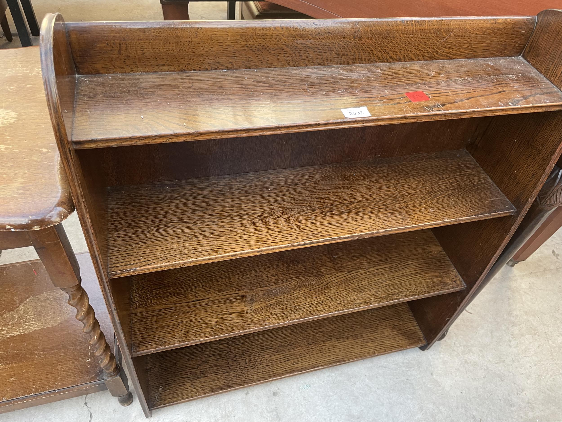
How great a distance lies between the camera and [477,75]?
2.88 feet

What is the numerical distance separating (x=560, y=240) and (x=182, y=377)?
1.98m

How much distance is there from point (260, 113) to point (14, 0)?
2.39m

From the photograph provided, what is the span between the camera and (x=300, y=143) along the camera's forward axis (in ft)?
3.48

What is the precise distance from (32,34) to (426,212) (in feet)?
10.2

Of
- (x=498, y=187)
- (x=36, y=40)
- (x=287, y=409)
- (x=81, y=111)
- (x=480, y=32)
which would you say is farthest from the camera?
(x=36, y=40)

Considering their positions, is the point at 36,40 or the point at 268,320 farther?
the point at 36,40

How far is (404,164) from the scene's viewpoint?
1.18 meters

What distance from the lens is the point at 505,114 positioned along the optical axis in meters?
0.82

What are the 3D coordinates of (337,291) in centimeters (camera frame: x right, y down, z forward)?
(18, 25, 124)

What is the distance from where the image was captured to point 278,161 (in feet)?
3.58

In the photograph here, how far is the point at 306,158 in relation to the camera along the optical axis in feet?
3.65

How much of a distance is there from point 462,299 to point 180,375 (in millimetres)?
1003

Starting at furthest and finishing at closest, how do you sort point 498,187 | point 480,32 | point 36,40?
point 36,40 > point 498,187 > point 480,32

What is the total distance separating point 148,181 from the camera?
1.01 m

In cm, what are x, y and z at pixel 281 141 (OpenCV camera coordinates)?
(0, -18, 103)

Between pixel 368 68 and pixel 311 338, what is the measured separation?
1036 mm

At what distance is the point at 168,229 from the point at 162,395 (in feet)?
2.37

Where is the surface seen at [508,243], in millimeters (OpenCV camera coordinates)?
(686, 98, 1192)

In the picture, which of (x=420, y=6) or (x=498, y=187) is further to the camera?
(x=420, y=6)

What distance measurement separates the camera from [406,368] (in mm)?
1531

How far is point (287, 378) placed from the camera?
1474 millimetres
